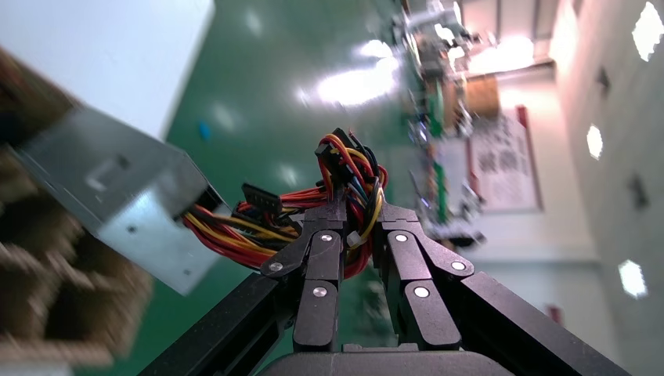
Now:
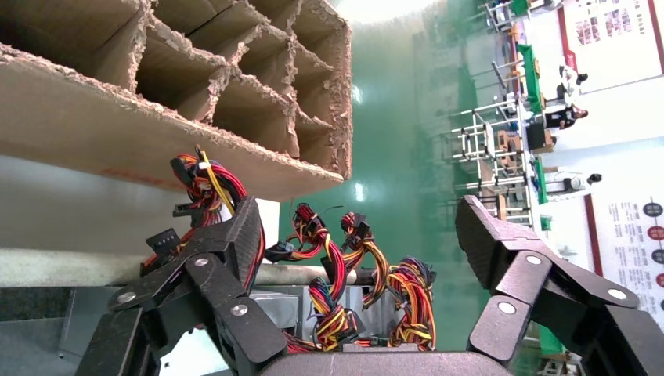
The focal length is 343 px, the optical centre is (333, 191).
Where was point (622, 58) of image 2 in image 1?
[512, 191]
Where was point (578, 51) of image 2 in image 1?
[480, 177]
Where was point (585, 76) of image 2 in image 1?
[483, 199]
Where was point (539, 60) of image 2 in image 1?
[448, 179]
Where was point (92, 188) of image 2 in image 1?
out of view
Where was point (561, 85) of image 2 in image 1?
[463, 203]
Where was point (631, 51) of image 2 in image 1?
[518, 186]
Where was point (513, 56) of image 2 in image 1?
[429, 170]
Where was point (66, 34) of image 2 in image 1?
out of view
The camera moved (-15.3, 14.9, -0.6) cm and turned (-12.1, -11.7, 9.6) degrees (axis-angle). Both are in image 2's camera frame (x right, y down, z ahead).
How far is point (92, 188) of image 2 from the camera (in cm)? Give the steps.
Match in image 1: out of view, so can't triangulate
Depth by eye ≈ 44.4 cm
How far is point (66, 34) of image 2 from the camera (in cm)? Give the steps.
Match in image 1: out of view, so can't triangulate
Depth by eye ≈ 31.1 cm
